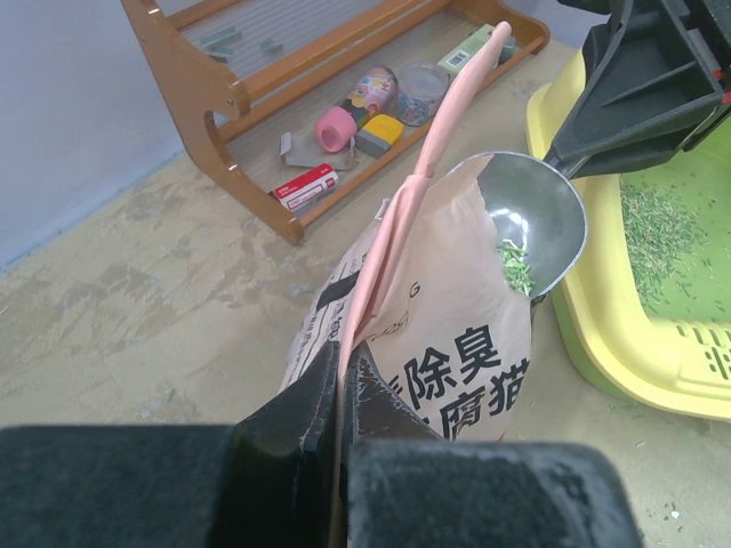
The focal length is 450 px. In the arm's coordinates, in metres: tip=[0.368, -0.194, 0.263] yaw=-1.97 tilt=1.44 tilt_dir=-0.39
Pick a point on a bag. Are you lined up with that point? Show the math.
Bag: at (419, 290)
Going straight down, the gripper lands at: (346, 352)
Gap right in the picture ≈ 0.028 m
Gap up in the picture ≈ 0.032 m
Picture right, in the arm's axes = (cos(yaw), sin(yaw)) = (cos(-1.97), sin(-1.97)) = (-0.389, -0.921)
Picture up, in the arm's axes = (-sin(yaw), cos(yaw)) = (0.921, -0.389)
Move = gap right × picture right + gap up × picture up = 0.028 × (-0.389, -0.921) + 0.032 × (0.921, -0.389) = (0.019, -0.038) m
Goal = tip + move = (0.368, -0.194) + (0.019, -0.038) = (0.387, -0.232) m
Length of the move = √(0.019² + (-0.038)²) = 0.042 m
Lined up (within 0.02 m)? 0.042 ≥ 0.02, so no
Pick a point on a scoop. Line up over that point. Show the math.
Scoop: at (533, 204)
Going straight down, the gripper lands at: (346, 352)
Gap right in the picture ≈ 0.096 m
Gap up in the picture ≈ 0.106 m
Picture right, in the arm's axes = (cos(yaw), sin(yaw)) = (cos(-1.97), sin(-1.97)) = (-0.389, -0.921)
Picture up, in the arm's axes = (-sin(yaw), cos(yaw)) = (0.921, -0.389)
Move = gap right × picture right + gap up × picture up = 0.096 × (-0.389, -0.921) + 0.106 × (0.921, -0.389) = (0.060, -0.130) m
Goal = tip + move = (0.368, -0.194) + (0.060, -0.130) = (0.428, -0.324) m
Length of the move = √(0.060² + (-0.130)²) = 0.143 m
Lined up already (within 0.02 m)? 0.143 ≥ 0.02, so no
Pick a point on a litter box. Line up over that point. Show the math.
Litter box: at (658, 353)
Going straight down, the gripper lands at: (346, 352)
Gap right in the picture ≈ 0.203 m
Gap up in the picture ≈ 0.064 m
Picture right, in the arm's axes = (cos(yaw), sin(yaw)) = (cos(-1.97), sin(-1.97)) = (-0.389, -0.921)
Picture up, in the arm's axes = (-sin(yaw), cos(yaw)) = (0.921, -0.389)
Move = gap right × picture right + gap up × picture up = 0.203 × (-0.389, -0.921) + 0.064 × (0.921, -0.389) = (-0.020, -0.212) m
Goal = tip + move = (0.368, -0.194) + (-0.020, -0.212) = (0.348, -0.406) m
Length of the move = √((-0.020)² + (-0.212)²) = 0.213 m
Lined up already (within 0.02 m)? 0.213 ≥ 0.02, so no
